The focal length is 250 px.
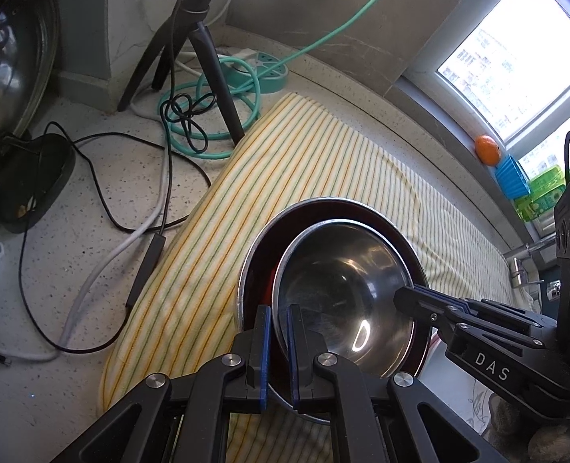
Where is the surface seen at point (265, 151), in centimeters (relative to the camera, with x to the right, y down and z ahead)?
(-2.0, -8.4, 24.9)

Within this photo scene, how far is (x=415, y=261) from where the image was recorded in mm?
168

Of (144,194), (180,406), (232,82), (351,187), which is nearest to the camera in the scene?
(180,406)

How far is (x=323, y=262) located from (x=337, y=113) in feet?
1.107

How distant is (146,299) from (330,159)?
9.55 inches

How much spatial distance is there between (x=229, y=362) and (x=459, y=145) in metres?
0.571

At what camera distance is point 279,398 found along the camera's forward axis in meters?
0.104

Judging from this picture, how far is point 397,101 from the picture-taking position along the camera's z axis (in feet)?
1.325

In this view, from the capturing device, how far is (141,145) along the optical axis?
0.799ft

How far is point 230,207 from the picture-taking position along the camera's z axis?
213 mm

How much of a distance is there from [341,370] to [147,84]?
403mm

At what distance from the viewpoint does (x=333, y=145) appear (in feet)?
0.978

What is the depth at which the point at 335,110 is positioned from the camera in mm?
403

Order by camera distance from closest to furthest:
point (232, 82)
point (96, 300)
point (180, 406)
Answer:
point (180, 406) → point (96, 300) → point (232, 82)

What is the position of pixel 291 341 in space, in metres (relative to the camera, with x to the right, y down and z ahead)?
(0.003, 0.042, 0.088)

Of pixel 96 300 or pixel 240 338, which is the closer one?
pixel 240 338

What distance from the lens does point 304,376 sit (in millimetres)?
69

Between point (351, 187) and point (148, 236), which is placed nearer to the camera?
point (148, 236)

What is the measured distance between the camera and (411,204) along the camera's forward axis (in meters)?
0.308

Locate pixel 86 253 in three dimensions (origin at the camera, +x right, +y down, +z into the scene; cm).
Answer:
(-18.8, 1.7, 17.7)

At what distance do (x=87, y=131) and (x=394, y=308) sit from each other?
1.289ft

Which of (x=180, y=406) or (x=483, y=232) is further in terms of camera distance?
(x=483, y=232)

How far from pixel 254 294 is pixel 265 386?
5.8 centimetres
